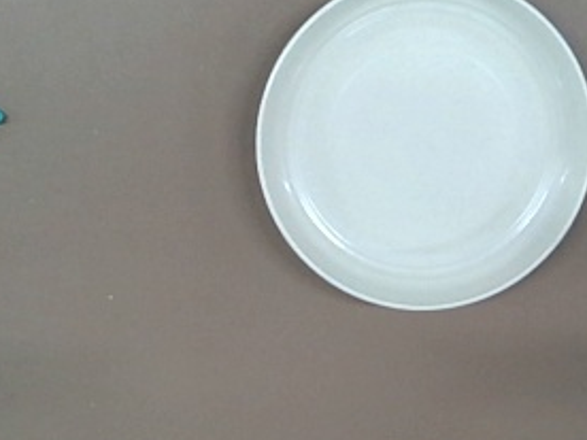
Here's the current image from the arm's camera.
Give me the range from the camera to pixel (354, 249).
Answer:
Pixel (354, 249) lies at roughly 511mm from the camera.
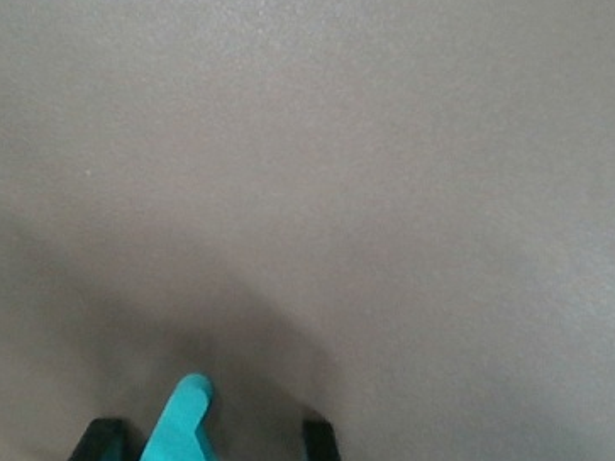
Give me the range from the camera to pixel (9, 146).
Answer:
Pixel (9, 146) lies at roughly 145mm from the camera.
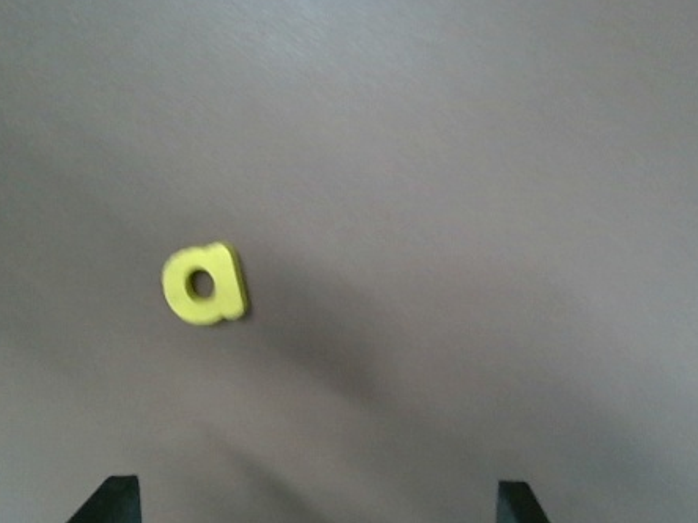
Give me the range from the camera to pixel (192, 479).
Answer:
Pixel (192, 479) lies at roughly 216mm from the camera.
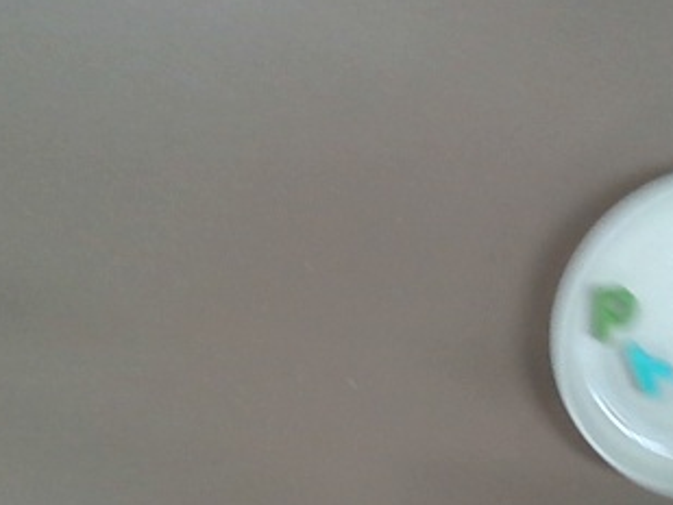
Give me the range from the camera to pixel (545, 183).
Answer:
Pixel (545, 183) lies at roughly 485mm from the camera.
